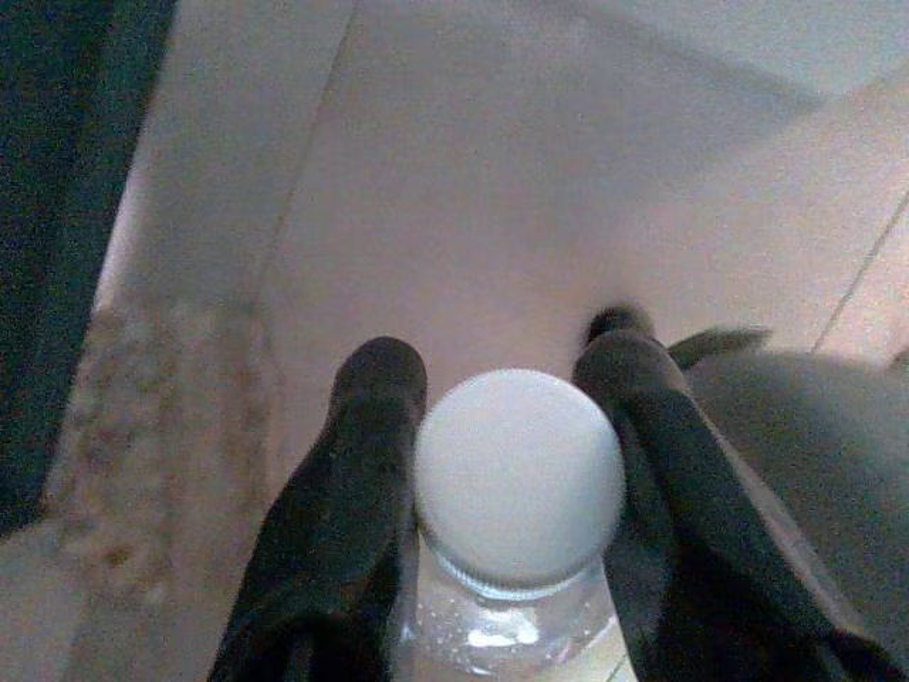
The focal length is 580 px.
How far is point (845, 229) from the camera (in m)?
0.568
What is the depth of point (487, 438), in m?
0.075
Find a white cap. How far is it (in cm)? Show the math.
Position in the image: (519, 475)
Endpoints: (519, 370), (519, 588)
Span in the image = 588 - 370 = 218 px
Real span ≈ 2.8 cm
Distance from the camera = focal length × real span / span in the image = 580 × 2.8 / 218 = 7.4 cm
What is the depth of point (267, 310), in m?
0.661
